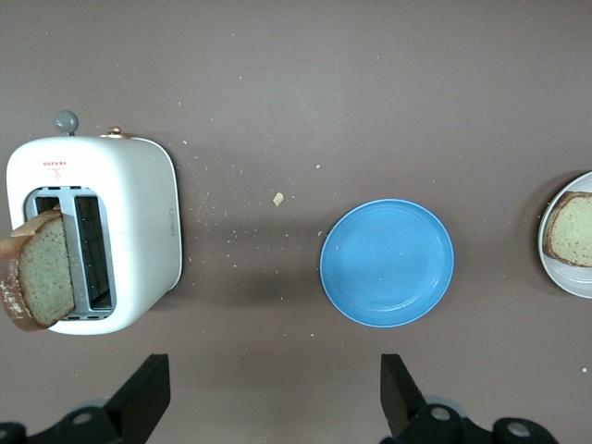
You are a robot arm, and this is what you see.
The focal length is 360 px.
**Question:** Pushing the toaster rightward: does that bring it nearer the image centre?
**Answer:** yes

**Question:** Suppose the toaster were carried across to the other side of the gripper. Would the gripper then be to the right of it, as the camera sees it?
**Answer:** no

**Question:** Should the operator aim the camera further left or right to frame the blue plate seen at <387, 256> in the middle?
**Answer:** right

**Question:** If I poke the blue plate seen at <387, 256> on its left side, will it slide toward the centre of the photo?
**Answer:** no

